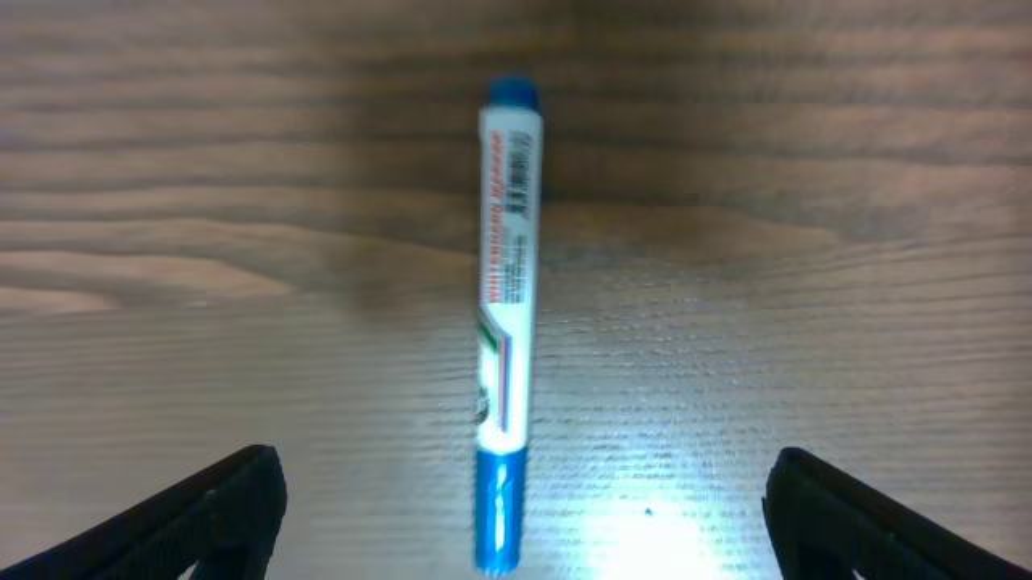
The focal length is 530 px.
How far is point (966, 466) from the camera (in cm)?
15.1
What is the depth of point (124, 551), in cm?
6.0
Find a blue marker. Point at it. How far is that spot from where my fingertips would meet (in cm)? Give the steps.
Where the fingertips would meet: pixel (514, 476), depth ≈ 9.5 cm
Blue marker: pixel (510, 118), depth ≈ 13.2 cm
Forward = object depth − fingertip depth = 13.2 − 9.5 = 3.7 cm
Right of the fingertips ≈ -0.2 cm
Down from the fingertips ≈ -7.7 cm
Straight-line distance = √(forward² + right² + down²) = √(3.7² + (-0.2)² + (-7.7)²) = 8.5 cm
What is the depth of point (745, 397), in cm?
15.3
